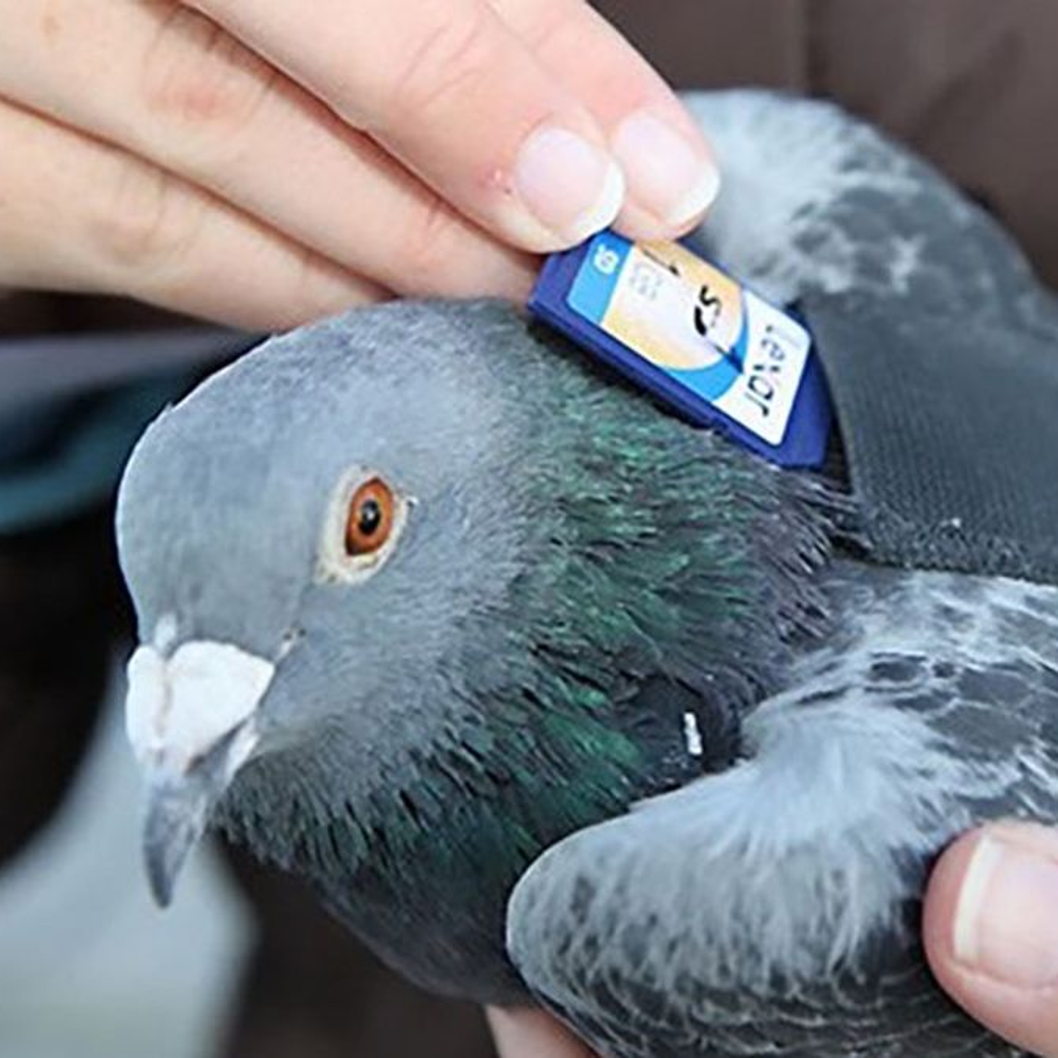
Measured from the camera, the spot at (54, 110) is 13.3 inches away.
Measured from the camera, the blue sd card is 13.2 inches away.
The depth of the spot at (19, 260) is 13.8 inches.
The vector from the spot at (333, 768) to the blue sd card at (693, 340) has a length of 2.0 inches.
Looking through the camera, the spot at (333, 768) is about 13.3 inches away.
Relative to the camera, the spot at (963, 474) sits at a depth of 13.6 inches.
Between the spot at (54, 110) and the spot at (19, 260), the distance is 0.8 inches.
